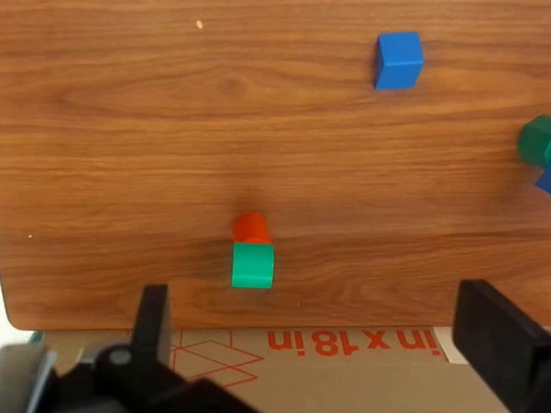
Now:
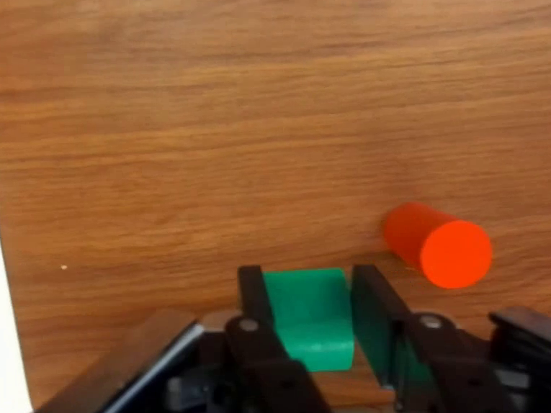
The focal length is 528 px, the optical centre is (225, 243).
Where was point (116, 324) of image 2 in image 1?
[64, 273]
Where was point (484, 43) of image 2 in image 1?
[298, 120]
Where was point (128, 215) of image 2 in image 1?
[73, 207]
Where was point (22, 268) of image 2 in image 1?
[3, 234]
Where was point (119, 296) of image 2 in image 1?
[67, 256]
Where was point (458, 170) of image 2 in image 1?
[280, 195]
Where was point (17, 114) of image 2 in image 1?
[0, 138]
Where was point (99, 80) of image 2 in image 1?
[54, 121]
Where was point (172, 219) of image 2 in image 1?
[101, 211]
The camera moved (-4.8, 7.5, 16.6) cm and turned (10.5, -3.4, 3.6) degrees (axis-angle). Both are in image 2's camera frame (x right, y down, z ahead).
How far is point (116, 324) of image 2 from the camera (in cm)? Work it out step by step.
In image 1: (64, 273)
Lens distortion: small
Corrected for the turn = (64, 273) rotated by (-10.5, 3.4, -3.6) degrees = (99, 380)
Parallax in y = 380 - 324 = 56 px
Pixels from centre = 380 - 243 = 137 px
Depth = (focal length * move down - pixels from centre * move ahead) / parallax = (528 * 7.5 - 137 * 16.6) / 56 = (3960 - 2274.2) / 56 = 1685.8 / 56 = 30.1 cm
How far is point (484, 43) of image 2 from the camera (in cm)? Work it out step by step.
In image 1: (298, 120)
Lens distortion: small
Corrected for the turn = (298, 120) rotated by (-10.5, 3.4, -3.6) degrees = (323, 213)
Parallax in y = 213 - 43 = 170 px
Pixels from centre = 213 - 243 = -30 px
Depth = (focal length * move down - pixels from centre * move ahead) / parallax = (528 * 7.5 - (-30) * 16.6) / 170 = (3960 - (-498)) / 170 = 4458 / 170 = 26.2 cm
